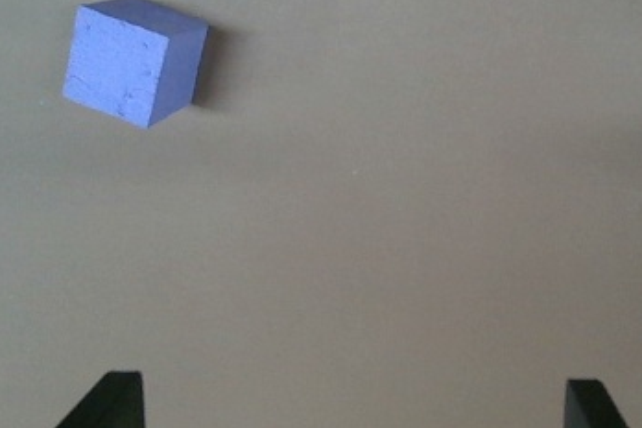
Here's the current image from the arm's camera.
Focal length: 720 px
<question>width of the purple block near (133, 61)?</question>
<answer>7.7 cm</answer>
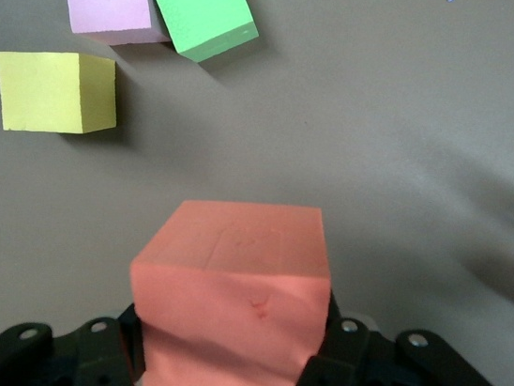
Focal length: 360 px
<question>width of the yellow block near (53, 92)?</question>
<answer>5.9 cm</answer>
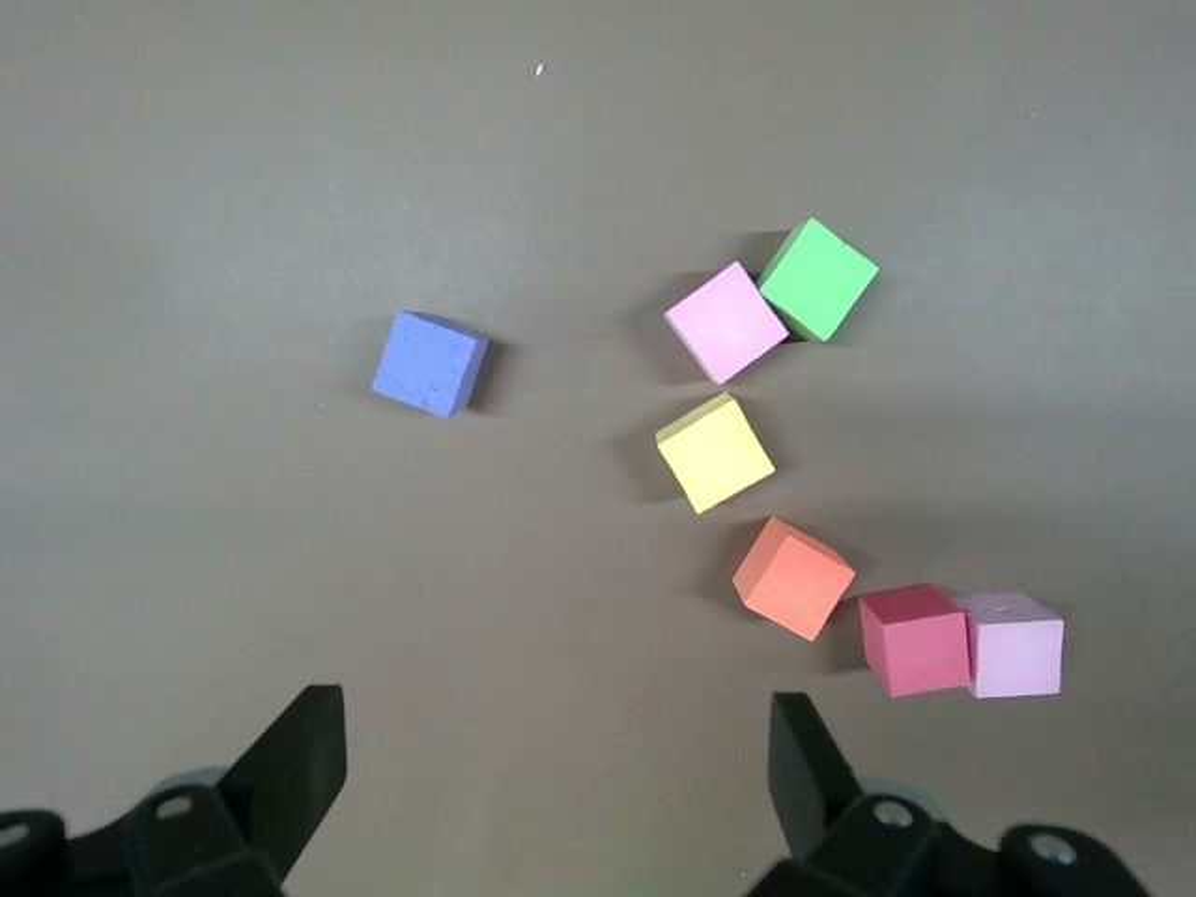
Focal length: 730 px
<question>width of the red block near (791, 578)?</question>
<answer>7.3 cm</answer>
